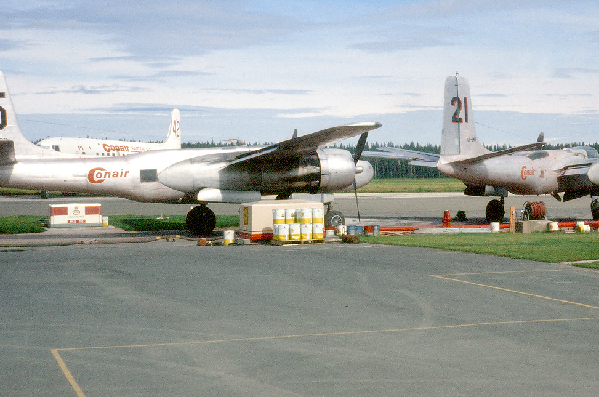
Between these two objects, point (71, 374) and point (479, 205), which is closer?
point (71, 374)

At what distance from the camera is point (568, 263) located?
52.5 ft

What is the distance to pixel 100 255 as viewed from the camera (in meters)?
18.9

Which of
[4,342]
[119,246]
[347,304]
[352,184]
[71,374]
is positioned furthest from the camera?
[352,184]

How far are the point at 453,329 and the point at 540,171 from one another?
22302 millimetres

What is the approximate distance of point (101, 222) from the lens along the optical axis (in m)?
30.5

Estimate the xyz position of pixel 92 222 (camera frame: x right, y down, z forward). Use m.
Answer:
(-8.90, 1.03, 30.31)

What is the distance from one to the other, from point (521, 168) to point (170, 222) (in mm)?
15615

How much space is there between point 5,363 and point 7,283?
6.42 metres

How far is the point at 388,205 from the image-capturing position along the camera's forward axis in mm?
46104

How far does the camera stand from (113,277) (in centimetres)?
1474

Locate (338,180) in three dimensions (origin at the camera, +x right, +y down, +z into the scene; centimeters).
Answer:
(150, -68, 2618)

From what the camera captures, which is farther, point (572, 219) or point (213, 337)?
point (572, 219)

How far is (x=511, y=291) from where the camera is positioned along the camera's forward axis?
12.3m

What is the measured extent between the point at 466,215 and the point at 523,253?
19.0m

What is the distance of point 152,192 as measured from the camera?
25.0 meters

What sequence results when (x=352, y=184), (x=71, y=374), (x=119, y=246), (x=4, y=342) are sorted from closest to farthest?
(x=71, y=374) → (x=4, y=342) → (x=119, y=246) → (x=352, y=184)

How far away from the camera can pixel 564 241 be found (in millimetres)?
20473

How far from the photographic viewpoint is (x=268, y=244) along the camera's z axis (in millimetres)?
22245

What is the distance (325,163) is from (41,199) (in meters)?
37.2

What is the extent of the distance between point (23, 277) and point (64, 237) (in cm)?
1083

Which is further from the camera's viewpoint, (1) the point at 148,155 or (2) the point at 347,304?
(1) the point at 148,155

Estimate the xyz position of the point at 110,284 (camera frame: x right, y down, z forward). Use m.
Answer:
(-3.70, 1.68, 13.80)
